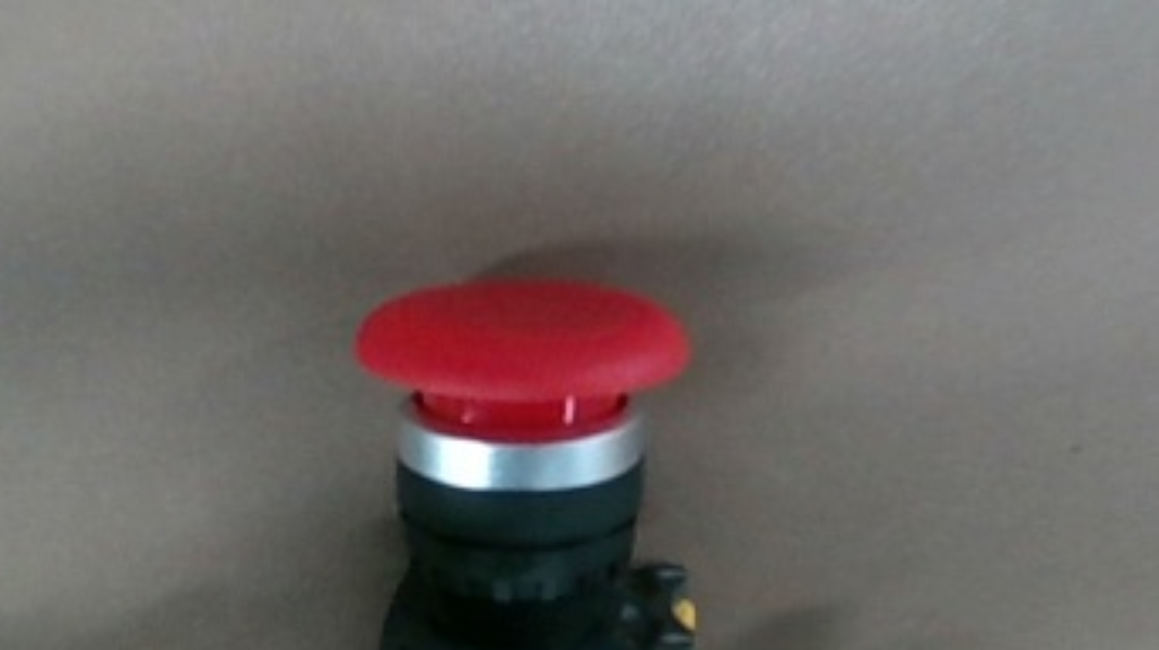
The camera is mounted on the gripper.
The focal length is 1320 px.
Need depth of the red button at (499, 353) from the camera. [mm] About 149 mm
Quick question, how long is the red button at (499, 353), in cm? About 3.8 cm
